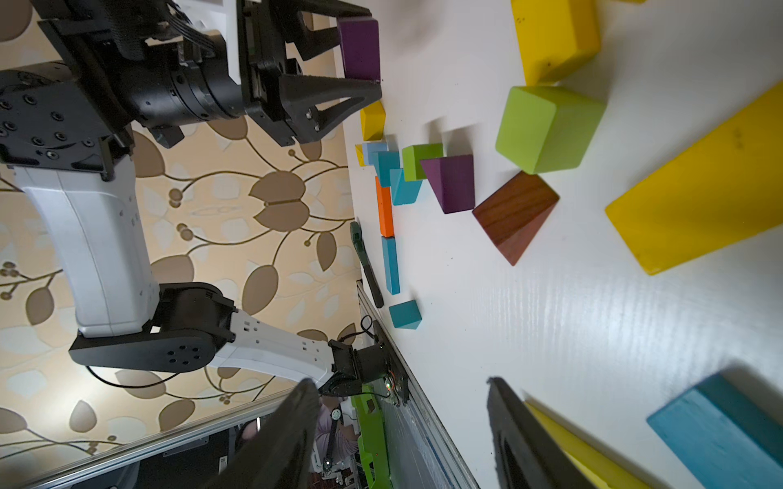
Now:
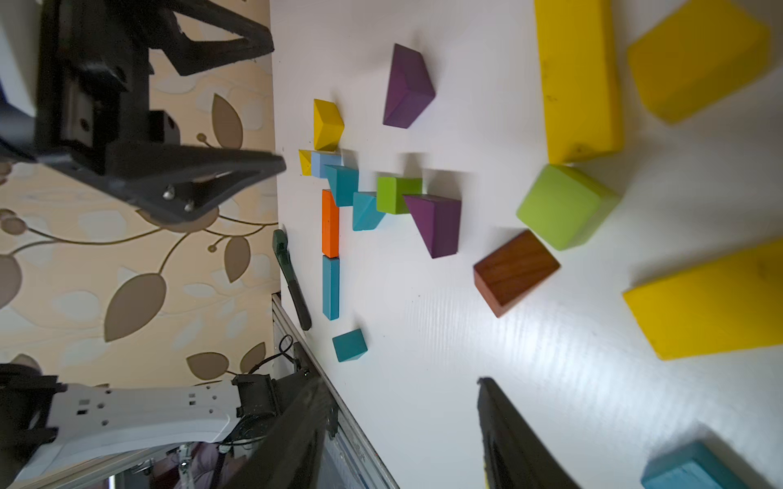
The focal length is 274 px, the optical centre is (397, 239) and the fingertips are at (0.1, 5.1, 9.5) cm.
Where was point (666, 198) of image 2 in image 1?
[650, 89]
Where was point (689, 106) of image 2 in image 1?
out of view
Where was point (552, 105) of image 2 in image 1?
[522, 26]
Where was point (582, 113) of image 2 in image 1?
[547, 24]
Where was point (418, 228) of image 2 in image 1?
[432, 188]
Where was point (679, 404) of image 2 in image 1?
[691, 332]
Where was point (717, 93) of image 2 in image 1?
out of view
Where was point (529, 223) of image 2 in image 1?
[506, 154]
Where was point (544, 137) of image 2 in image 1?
[521, 64]
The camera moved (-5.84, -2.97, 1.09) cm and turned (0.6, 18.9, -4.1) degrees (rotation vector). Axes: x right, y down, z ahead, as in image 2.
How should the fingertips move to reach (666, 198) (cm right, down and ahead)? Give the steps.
Same point in image 1: (650, 89)
Lens distortion: small
Without the rotation = (650, 89) rotated by (-0.6, -18.9, 4.1) degrees = (525, 134)
Parallax in x = 525 - 666 = -141 px
Pixels from centre = 525 - 397 = 128 px
Depth = (focal length · move right - pixels from centre · move ahead) / parallax = (274 · (-5.84) - 128 · 1.09) / (-141) = (-1600.16 - 139.52) / (-141) = -1739.68 / (-141) = 12.3 cm
Right of the camera ≈ 12.0 cm
Down from the camera ≈ -1.7 cm
From the fingertips = (right, down, depth) - fingertips = (12.0, -1.7, 12.3) - (0.1, 5.1, 9.5) = (11.9, -6.8, 2.8) cm
Is that point where the fingertips would close? no
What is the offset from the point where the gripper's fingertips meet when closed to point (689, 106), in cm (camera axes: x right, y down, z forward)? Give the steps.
Same point in image 1: out of view, so can't triangulate
Estimated depth ≈ 10.9 cm
Right of the camera ≈ 11.6 cm
Down from the camera ≈ -5.0 cm
From the fingertips = (right, down, depth) - fingertips = (11.6, -5.0, 10.9) - (0.1, 5.1, 9.5) = (11.5, -10.1, 1.4) cm
Is that point where the fingertips would close? no
